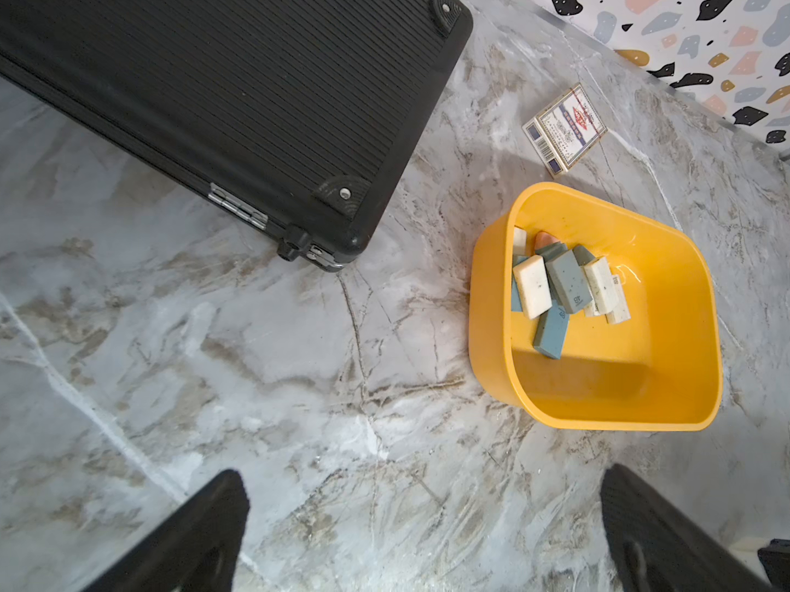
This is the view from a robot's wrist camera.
How much should the hand move up or down, in its own frame, to line up with the black case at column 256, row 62?
[A] down by 9 cm
[B] up by 9 cm
B
Is the shallow yellow plastic storage box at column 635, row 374 leftwards compared to the claw?
[A] No
[B] Yes
A
Could you estimate how far the black case is from the camera?
[A] 20 cm
[B] 5 cm
[C] 10 cm
[D] 40 cm
A
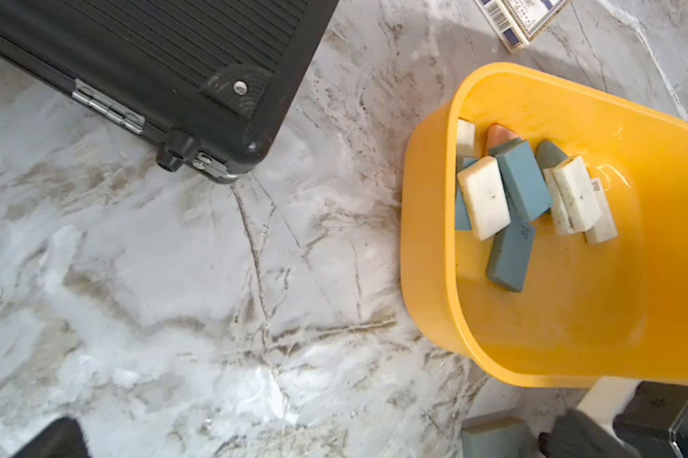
How much should the hand move up or down, in its own frame, to line up with the grey eraser at column 496, row 444?
[A] up by 18 cm
[B] down by 18 cm
B
Is the grey eraser at column 496, row 444 leftwards compared to the claw?
[A] No
[B] Yes
A
Could you estimate how far the shallow yellow plastic storage box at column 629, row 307 is from the camera?
[A] 16 cm
[B] 24 cm
[C] 36 cm
[D] 11 cm
C
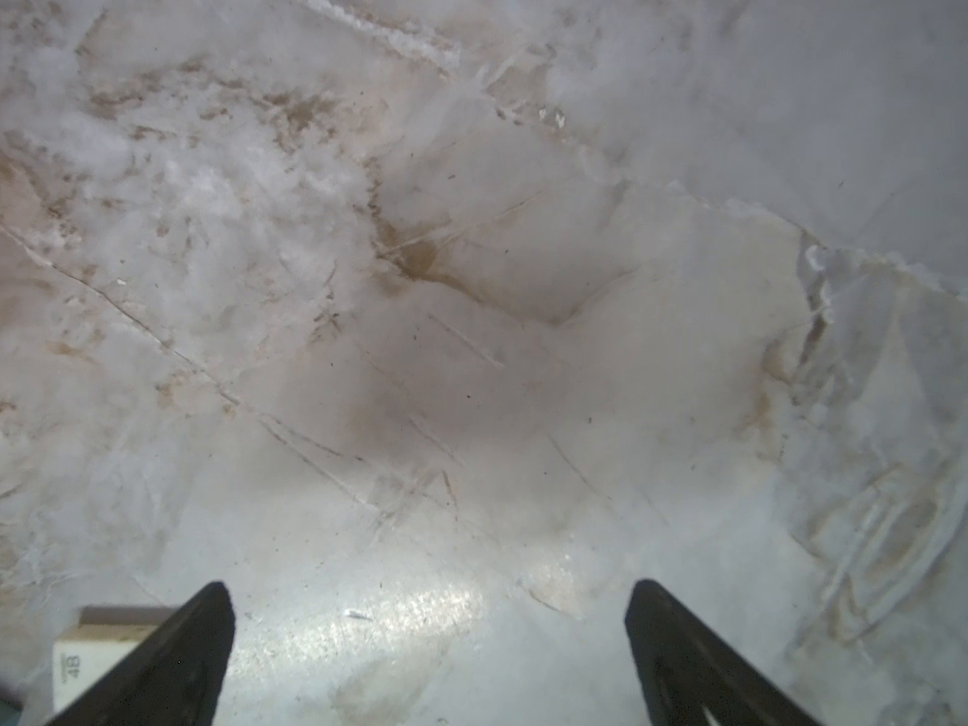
How much should the hand move up or down, in its own frame, to line up with the stray white eraser?
[A] down by 5 cm
[B] up by 5 cm
A
Is the stray white eraser leftwards compared to the claw?
[A] Yes
[B] No
A
Could you estimate how far the stray white eraser is from the camera?
[A] 6 cm
[B] 14 cm
[C] 3 cm
B
